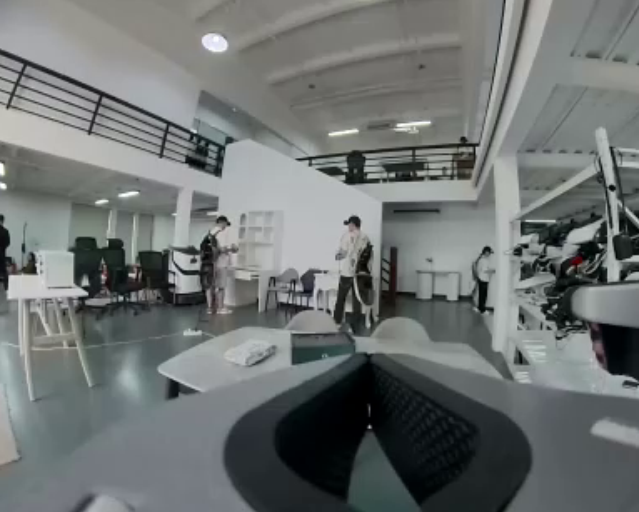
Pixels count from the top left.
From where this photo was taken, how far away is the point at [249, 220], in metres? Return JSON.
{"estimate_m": 5.338}
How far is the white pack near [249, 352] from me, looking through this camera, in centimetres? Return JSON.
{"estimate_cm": 93.4}
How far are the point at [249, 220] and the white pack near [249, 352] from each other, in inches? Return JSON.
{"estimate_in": 185.0}
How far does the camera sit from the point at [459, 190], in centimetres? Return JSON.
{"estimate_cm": 482.1}
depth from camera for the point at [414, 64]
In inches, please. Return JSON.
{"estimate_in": 209.0}
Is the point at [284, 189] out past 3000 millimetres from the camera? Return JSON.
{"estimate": true}
